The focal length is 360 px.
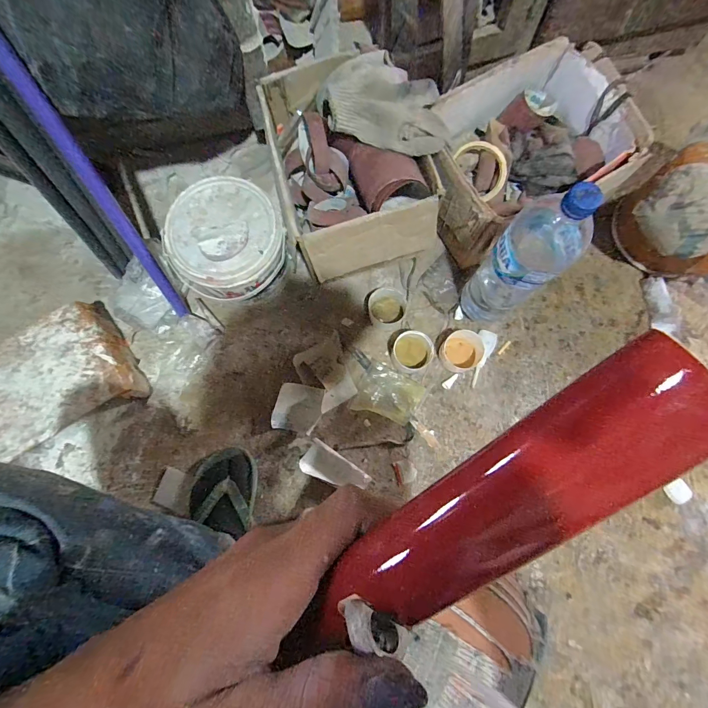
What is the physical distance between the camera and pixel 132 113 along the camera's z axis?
0.451m

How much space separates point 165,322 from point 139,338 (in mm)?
64

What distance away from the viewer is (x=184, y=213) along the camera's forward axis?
21.70 inches

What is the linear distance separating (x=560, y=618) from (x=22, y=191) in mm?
1262

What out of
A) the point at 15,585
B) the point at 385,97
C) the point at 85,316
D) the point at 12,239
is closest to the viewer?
the point at 15,585

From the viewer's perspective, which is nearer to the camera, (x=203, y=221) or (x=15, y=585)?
(x=15, y=585)

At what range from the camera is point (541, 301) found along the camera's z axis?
656 millimetres

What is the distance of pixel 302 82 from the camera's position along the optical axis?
58.1cm

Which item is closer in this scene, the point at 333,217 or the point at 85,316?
the point at 333,217

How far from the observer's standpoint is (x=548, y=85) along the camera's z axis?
24.00 inches

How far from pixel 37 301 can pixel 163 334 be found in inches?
10.47

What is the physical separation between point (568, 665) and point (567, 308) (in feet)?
1.873

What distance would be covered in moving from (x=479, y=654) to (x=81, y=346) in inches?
25.46

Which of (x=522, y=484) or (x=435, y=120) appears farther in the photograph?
(x=435, y=120)

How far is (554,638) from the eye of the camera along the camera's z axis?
55.7cm

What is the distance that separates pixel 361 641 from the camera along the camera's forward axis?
11.0cm

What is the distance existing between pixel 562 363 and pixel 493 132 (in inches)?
16.06

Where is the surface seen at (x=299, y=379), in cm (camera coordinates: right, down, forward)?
(-9.2, 4.4, 61.2)

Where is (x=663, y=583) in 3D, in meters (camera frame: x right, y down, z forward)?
(0.485, 0.361, 0.563)

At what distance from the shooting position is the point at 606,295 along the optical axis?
0.658m

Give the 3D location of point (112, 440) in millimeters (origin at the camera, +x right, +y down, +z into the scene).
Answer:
(-424, 152, 630)

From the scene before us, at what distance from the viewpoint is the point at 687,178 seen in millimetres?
494

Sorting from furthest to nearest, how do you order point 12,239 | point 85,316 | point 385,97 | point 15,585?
point 12,239, point 85,316, point 385,97, point 15,585
